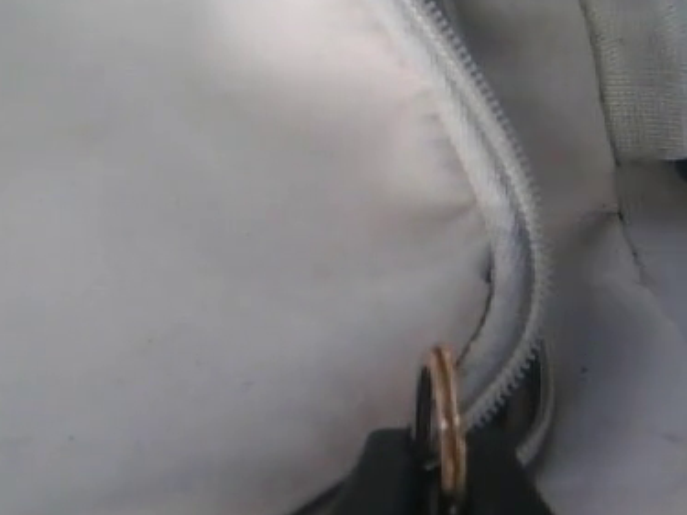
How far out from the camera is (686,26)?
163 mm

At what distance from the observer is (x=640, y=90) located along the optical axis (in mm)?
166

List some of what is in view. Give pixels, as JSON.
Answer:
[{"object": "small brass ring", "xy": [447, 407]}]

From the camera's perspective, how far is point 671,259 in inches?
6.37

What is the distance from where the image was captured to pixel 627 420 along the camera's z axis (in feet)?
0.467

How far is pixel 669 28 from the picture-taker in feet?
0.537

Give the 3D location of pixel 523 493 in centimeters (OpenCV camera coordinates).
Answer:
(1.9, 2.5, 9.6)

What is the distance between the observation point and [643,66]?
165 mm

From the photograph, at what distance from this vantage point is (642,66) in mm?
165

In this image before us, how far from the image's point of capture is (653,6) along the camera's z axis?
0.164 meters
